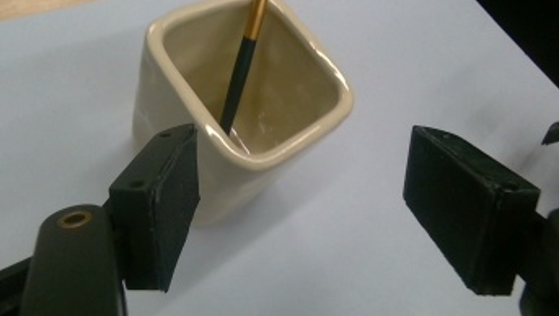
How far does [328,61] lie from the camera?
17.6cm

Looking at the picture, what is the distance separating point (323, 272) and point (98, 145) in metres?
0.174

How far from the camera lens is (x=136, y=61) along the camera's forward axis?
0.845ft

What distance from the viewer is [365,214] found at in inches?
11.30

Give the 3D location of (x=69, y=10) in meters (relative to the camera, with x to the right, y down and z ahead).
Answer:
(-0.156, -0.109, 0.251)

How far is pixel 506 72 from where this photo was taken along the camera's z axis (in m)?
0.474

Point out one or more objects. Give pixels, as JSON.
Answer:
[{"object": "cup", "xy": [248, 105]}]

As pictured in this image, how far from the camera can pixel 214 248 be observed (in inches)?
8.96

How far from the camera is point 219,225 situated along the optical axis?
0.235 meters

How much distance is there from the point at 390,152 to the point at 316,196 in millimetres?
96

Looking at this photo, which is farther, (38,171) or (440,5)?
(440,5)

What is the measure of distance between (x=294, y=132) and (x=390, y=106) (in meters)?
0.174

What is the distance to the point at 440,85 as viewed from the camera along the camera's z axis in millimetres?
402

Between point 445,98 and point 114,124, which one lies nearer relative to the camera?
point 114,124

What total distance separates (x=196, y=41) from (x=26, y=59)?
141 mm

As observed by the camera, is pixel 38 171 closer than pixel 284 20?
No

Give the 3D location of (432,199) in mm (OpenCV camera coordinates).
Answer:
(40, 11, 93)

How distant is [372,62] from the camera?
14.54 inches
